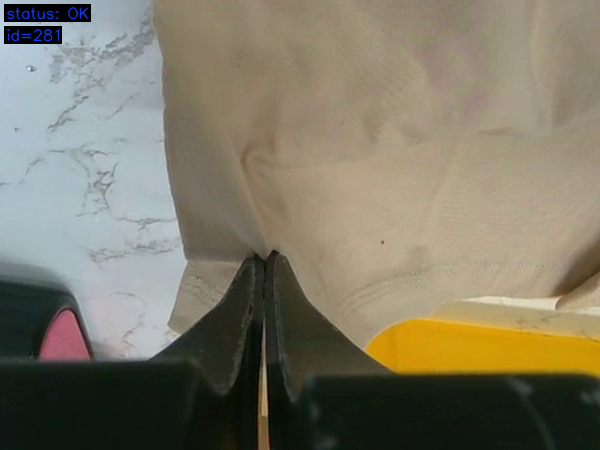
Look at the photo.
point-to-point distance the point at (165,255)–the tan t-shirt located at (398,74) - 17.1 cm
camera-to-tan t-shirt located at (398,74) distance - 19.6 cm
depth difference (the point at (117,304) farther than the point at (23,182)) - 7.9 cm
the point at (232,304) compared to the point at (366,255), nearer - The point at (232,304)
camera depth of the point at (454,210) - 24.9 cm
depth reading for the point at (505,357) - 30.8 cm
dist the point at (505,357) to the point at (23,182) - 28.0 cm
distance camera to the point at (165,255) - 30.0 cm
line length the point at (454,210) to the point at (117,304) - 22.2 cm
